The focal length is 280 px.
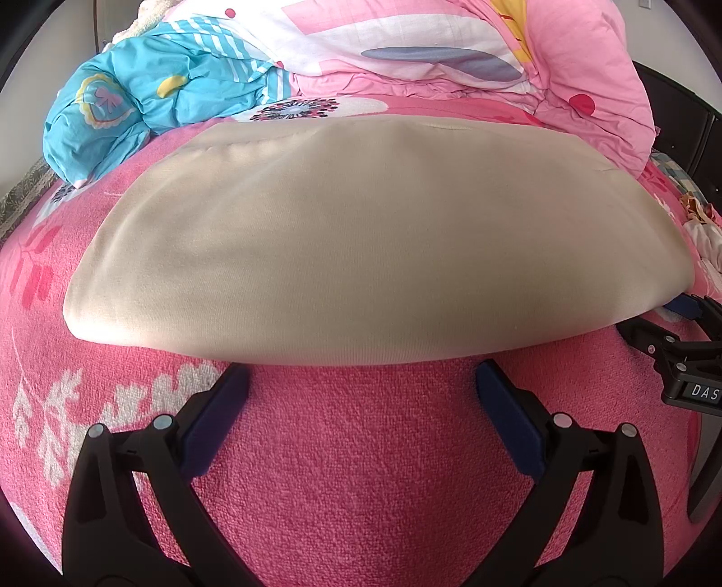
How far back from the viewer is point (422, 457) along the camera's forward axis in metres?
0.09

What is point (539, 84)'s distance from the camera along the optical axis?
0.38m

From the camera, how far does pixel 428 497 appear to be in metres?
0.08

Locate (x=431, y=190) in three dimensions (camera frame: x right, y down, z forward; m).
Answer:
(0.037, -0.055, 0.141)

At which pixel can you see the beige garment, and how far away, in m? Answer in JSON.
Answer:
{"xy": [361, 235], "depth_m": 0.124}

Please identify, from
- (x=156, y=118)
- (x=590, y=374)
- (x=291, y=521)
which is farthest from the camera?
(x=156, y=118)

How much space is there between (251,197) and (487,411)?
16.1cm

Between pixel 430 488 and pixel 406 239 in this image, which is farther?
pixel 406 239

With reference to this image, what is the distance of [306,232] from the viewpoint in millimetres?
127

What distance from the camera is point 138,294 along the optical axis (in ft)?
0.35

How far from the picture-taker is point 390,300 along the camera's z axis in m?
0.11

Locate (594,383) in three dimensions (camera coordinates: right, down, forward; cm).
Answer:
(12.1, 4.8, 10.2)

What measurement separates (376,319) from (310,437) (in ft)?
0.18

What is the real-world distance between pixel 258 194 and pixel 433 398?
0.14 m

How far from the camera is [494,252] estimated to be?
0.12 meters

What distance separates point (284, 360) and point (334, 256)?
48 mm

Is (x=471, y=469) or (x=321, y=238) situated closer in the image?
(x=471, y=469)

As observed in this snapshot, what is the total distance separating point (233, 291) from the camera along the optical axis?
0.352 feet
